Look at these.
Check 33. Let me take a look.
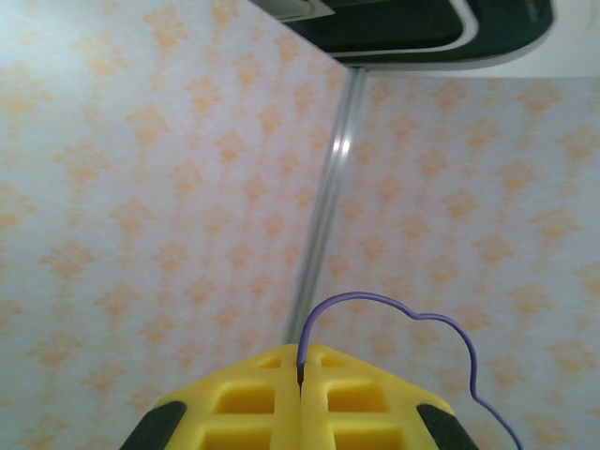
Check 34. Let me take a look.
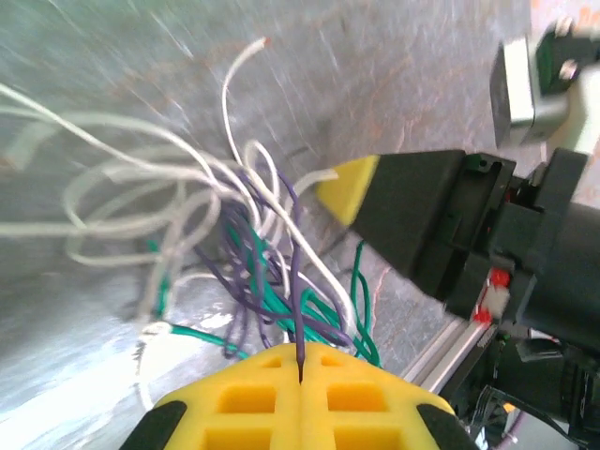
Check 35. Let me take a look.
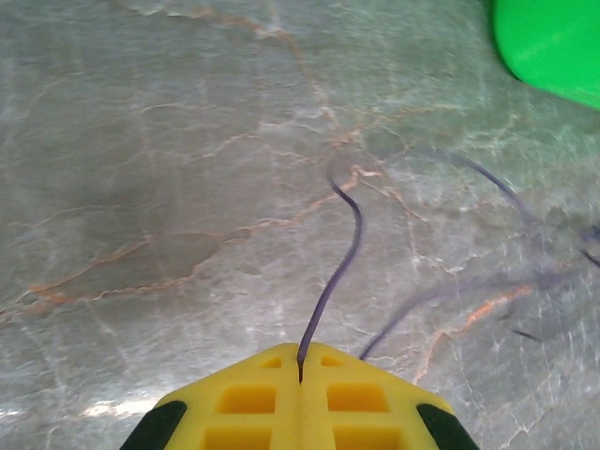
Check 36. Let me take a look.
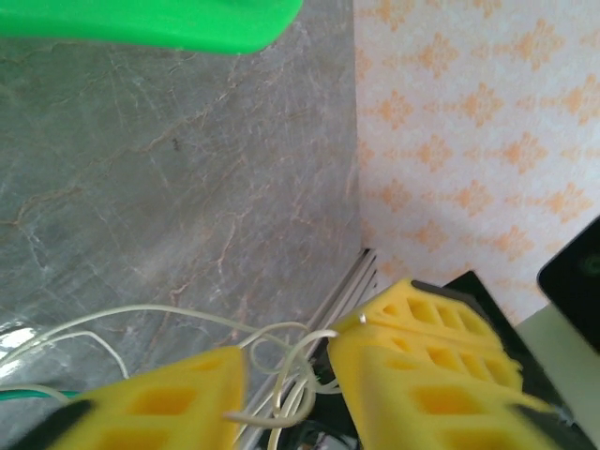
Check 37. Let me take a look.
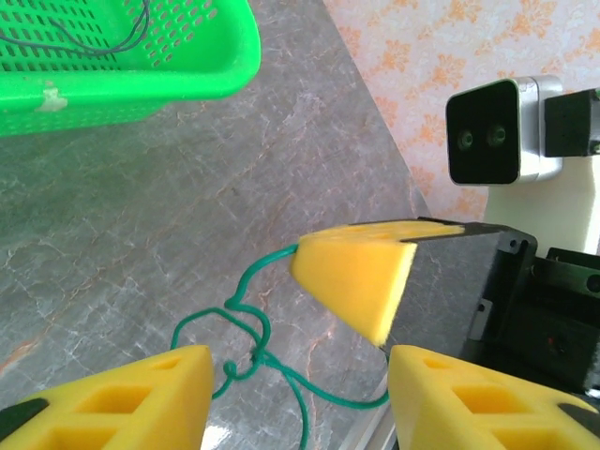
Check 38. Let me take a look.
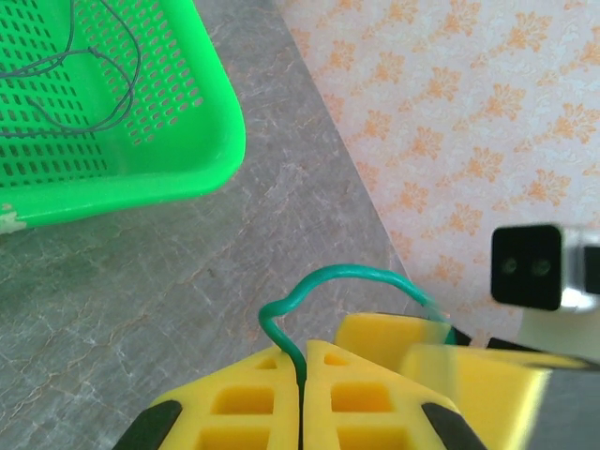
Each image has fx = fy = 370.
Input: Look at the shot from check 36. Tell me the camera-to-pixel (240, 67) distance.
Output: Approximately 26.8 cm.
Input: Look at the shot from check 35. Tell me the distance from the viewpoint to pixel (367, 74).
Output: The camera is 16.0 cm from pixel (367, 74).
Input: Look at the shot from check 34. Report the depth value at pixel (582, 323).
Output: Estimated at 13.2 cm.
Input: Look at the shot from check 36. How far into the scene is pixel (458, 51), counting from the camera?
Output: It's about 51.5 cm away.
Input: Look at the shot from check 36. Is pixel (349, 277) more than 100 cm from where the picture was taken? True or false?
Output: false
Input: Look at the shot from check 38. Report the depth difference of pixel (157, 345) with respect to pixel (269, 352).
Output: 15.9 cm.
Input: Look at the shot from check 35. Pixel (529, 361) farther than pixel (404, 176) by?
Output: by 4.4 cm
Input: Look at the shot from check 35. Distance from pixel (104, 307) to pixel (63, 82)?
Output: Somewhere around 7.4 cm.
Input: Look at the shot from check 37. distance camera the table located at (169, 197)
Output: The table located at (169, 197) sits about 26.9 cm away.
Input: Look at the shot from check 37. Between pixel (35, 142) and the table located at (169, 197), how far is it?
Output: I'd say 8.6 cm.
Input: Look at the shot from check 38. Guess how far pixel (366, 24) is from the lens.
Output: It's roughly 62.3 cm from the lens.
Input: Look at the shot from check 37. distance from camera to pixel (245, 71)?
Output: Around 22.2 cm.
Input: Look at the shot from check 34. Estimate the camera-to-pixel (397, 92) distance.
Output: 24.4 cm, roughly.
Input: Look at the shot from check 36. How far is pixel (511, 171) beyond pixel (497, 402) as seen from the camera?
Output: About 47.5 cm further away.
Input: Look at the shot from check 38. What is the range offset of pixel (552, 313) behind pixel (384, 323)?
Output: Pixel (552, 313) sits 3.2 cm further back.
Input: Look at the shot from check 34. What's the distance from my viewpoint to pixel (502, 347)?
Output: Depth: 34.0 cm.
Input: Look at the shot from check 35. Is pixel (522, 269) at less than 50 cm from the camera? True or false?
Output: true
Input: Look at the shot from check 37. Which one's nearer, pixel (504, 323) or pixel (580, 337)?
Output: Going with pixel (580, 337).
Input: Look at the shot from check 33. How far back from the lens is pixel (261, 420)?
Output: Its depth is about 6.0 cm.
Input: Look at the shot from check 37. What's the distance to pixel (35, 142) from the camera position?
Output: Around 21.8 cm.
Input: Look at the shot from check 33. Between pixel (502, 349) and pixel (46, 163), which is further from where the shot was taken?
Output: The farther one is pixel (502, 349).
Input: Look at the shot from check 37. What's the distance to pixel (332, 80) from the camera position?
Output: Roughly 50.7 cm from the viewpoint.
